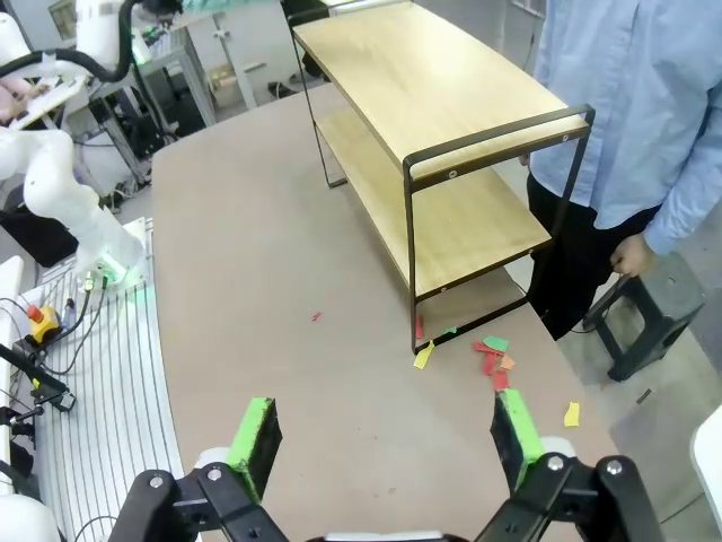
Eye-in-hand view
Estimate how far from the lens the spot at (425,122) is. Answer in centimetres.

35.3 centimetres

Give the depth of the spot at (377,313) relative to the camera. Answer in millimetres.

641 millimetres

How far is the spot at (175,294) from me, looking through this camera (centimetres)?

71.5 centimetres

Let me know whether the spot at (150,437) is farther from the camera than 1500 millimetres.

no

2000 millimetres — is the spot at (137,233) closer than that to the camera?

yes

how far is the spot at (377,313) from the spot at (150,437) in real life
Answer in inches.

20.8 inches

